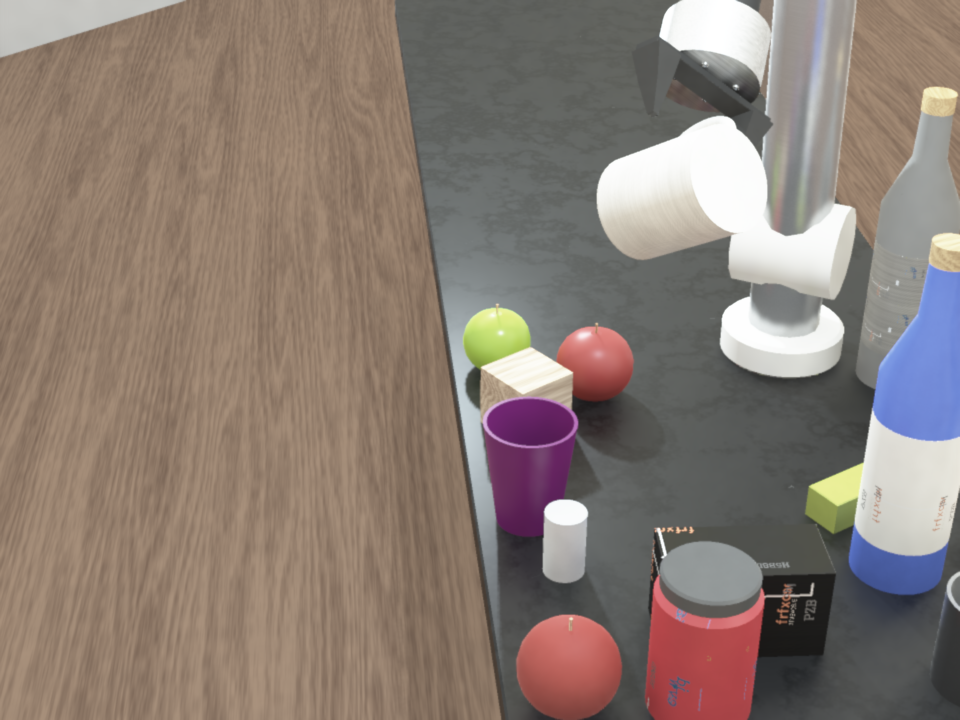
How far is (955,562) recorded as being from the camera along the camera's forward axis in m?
1.285

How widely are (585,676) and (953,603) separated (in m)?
0.276

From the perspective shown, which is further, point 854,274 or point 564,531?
point 854,274

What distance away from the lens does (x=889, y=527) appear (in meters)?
1.222

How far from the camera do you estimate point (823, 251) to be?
1.473 meters

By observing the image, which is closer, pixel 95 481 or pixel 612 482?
pixel 612 482

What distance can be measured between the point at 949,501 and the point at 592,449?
346mm

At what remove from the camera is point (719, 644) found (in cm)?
105.3

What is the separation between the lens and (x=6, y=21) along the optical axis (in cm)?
429.9

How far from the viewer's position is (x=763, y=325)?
1550 millimetres

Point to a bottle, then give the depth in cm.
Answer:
(914, 442), 117.6 cm

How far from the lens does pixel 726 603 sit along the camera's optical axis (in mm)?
1040

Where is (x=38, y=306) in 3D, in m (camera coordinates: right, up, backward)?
(-0.881, 0.107, -3.048)

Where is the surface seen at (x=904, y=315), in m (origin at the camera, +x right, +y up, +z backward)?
(0.410, 0.043, -1.475)

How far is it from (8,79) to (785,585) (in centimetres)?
350.8

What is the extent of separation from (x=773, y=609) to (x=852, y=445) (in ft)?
1.076

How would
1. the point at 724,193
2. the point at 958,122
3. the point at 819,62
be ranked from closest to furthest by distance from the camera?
the point at 724,193 < the point at 819,62 < the point at 958,122

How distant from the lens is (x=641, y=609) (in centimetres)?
123.0
